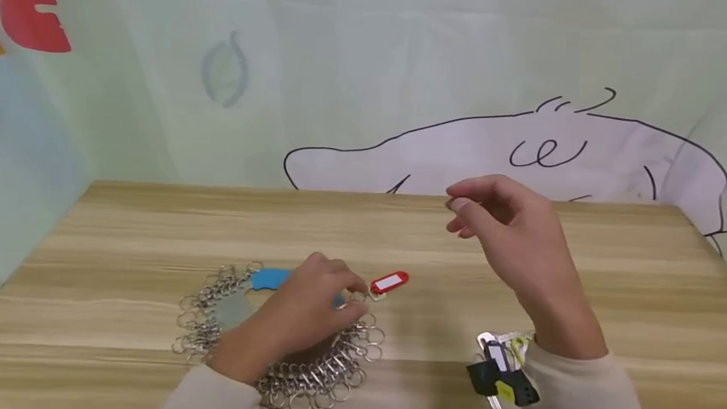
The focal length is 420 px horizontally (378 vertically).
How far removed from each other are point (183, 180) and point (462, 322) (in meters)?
0.49

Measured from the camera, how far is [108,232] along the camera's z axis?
60.1cm

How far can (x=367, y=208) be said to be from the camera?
66.7 centimetres

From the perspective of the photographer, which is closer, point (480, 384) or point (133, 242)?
point (480, 384)

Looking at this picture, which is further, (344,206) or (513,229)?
(344,206)

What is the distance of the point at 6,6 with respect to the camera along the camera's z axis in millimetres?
464

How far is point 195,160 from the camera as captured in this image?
25.46 inches

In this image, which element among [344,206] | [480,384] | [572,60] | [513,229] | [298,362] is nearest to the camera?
[513,229]

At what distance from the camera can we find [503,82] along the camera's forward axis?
0.55 m

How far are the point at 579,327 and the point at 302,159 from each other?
1.513 ft

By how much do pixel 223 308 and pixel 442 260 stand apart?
0.975ft

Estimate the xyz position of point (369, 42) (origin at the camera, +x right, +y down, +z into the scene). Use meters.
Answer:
(0.008, -0.231, 0.512)

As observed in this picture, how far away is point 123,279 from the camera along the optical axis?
0.55 metres

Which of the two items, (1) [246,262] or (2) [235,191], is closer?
(1) [246,262]

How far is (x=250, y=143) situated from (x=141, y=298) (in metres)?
0.27

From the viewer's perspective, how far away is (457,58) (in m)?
0.53

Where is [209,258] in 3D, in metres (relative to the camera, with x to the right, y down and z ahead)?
(-0.212, 0.082, 0.576)

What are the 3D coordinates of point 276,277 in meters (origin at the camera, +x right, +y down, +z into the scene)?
(-0.116, 0.106, 0.563)

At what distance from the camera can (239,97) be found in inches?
22.28

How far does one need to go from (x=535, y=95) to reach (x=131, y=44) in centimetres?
54.8

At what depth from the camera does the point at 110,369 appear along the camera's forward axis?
1.512 ft

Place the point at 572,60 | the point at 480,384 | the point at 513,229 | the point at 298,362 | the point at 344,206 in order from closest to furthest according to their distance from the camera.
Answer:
the point at 513,229, the point at 480,384, the point at 298,362, the point at 572,60, the point at 344,206

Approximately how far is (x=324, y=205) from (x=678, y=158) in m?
0.55
